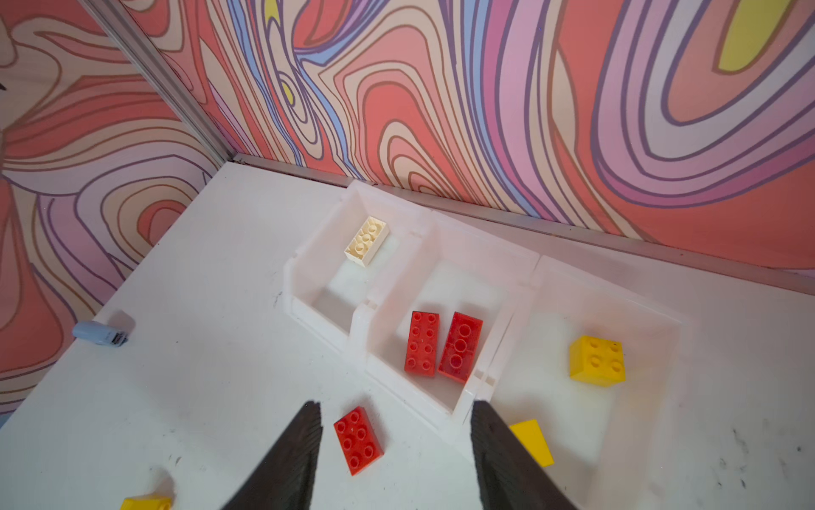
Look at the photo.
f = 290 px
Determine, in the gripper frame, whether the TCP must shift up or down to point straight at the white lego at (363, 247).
down
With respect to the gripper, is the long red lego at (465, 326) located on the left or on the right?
right
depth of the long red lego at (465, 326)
approx. 31.7 cm
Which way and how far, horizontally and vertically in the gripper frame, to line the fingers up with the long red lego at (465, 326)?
7.8 cm right, 12.0 cm down
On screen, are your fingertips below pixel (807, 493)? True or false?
false
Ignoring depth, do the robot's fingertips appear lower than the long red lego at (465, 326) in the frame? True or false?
true
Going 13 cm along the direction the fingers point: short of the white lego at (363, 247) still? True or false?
true
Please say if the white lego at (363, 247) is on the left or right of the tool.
left
